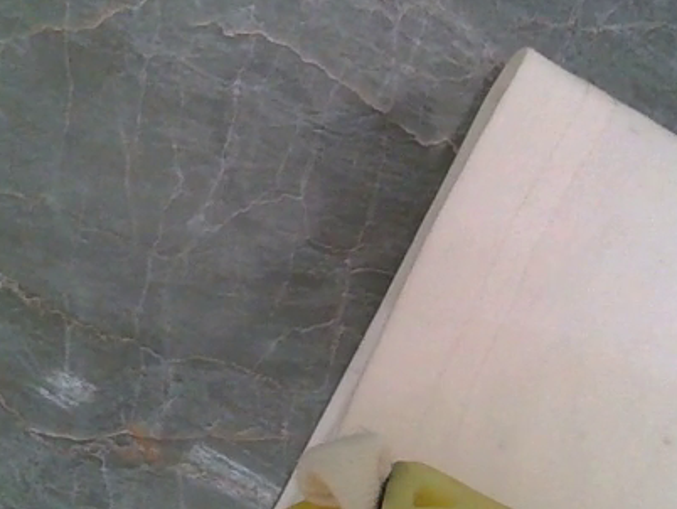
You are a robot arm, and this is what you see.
Operator: Roughly how far is point (223,412) from point (174,368) in the actual scene? Give it in millimeters. Spell it out.
Robot: sixteen millimetres
Operator: I want to know how far point (529,255) is from the camera. Give it in millimeters. Spell it out.
Robot: one hundred forty-six millimetres
Operator: Looking at this photo, what's the depth of point (207,272)? Give it in millimeters. Spell it out.
Robot: one hundred fifty-five millimetres
Operator: Any idea how far point (529,255) is from point (17,157)? Give it in millimeters. Spell it out.
Robot: one hundred eighteen millimetres
Operator: What's the camera depth reading for point (174,368)? Give it in millimeters. Spell it out.
Robot: one hundred fifty-nine millimetres
Operator: Kindly provide the distance between point (207,272) and point (639,41). Give it in millimeters. Spell it out.
Robot: one hundred nine millimetres
